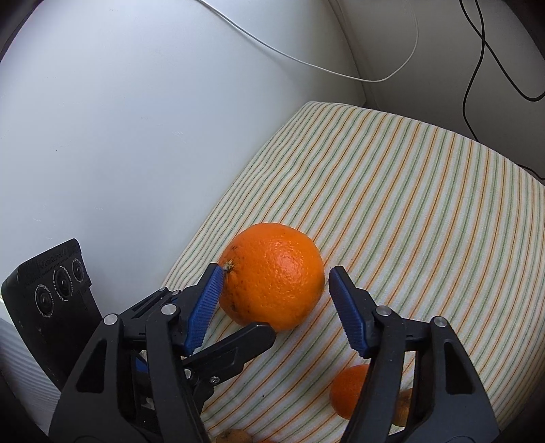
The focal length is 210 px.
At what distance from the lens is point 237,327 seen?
0.141 metres

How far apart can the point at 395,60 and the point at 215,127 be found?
0.302 meters

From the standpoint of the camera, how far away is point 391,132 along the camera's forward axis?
155 mm

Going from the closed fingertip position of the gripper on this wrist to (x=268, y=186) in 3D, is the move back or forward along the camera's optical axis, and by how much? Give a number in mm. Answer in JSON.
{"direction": "forward", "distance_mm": 66}

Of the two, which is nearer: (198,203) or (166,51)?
(166,51)

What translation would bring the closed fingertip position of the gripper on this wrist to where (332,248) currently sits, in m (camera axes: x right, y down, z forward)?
(0.039, -0.014, 0.009)

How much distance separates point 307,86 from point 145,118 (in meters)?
0.210

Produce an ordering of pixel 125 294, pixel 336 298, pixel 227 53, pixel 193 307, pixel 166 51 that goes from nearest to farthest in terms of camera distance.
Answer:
pixel 193 307 → pixel 336 298 → pixel 166 51 → pixel 227 53 → pixel 125 294

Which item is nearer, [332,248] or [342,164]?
[332,248]

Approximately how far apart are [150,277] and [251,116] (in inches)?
8.60

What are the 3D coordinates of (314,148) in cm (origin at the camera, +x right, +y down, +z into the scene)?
(3.9, -6.4, 19.0)

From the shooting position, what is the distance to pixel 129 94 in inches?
4.90

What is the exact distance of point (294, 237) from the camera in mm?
115

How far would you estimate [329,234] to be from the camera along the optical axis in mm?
144

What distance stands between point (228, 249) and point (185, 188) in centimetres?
11.4

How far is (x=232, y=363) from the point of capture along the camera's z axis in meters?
0.075

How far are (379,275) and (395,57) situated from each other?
332 millimetres

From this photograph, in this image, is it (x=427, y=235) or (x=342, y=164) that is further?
(x=342, y=164)

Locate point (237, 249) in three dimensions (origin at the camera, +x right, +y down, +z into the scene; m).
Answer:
(-0.020, 0.018, 0.114)

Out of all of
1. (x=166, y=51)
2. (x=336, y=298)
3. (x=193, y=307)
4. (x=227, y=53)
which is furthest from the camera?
(x=227, y=53)

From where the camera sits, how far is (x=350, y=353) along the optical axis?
9.9 centimetres

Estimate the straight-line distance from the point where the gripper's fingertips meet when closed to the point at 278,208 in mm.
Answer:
65

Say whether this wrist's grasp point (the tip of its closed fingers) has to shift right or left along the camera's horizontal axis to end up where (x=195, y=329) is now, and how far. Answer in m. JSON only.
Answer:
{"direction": "left", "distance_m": 0.032}

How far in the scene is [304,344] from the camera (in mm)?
115

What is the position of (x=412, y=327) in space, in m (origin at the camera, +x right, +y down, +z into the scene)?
(0.056, 0.045, 0.062)

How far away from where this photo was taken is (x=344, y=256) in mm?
131

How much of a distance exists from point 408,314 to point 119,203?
0.242 meters
